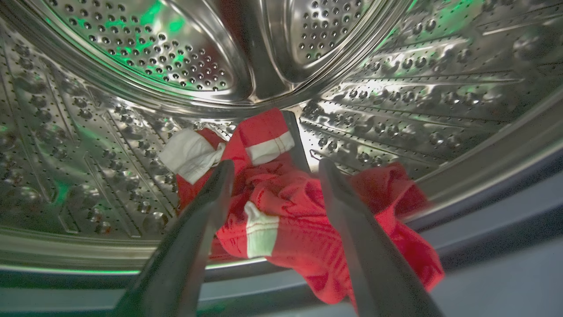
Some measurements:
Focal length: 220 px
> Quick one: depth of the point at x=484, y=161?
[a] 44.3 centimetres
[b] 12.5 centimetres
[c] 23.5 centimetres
[b] 12.5 centimetres
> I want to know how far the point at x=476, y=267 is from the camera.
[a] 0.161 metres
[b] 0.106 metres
[b] 0.106 metres
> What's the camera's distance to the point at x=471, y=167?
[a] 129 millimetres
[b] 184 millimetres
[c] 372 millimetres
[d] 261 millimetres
[a] 129 millimetres
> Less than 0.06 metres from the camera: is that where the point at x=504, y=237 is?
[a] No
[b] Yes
[a] No
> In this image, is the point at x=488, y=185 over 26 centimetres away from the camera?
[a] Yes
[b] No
[b] No
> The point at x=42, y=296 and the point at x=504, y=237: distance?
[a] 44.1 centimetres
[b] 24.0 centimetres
[b] 24.0 centimetres
